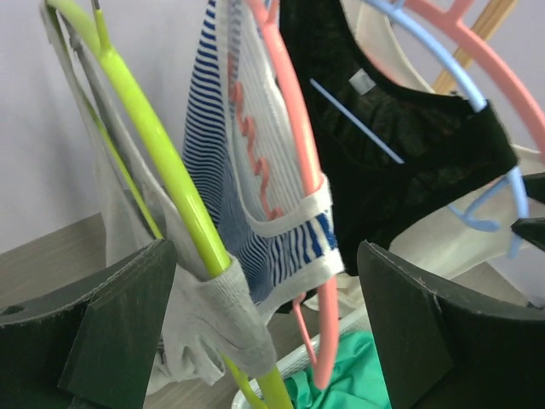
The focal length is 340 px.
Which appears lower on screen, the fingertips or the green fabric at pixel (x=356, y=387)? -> the green fabric at pixel (x=356, y=387)
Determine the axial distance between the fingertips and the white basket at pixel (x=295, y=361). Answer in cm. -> 6 cm
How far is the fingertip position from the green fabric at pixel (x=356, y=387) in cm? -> 43 cm
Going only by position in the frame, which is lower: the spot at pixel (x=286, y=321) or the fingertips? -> the spot at pixel (x=286, y=321)
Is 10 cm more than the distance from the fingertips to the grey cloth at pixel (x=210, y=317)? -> yes
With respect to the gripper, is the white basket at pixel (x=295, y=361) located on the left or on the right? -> right
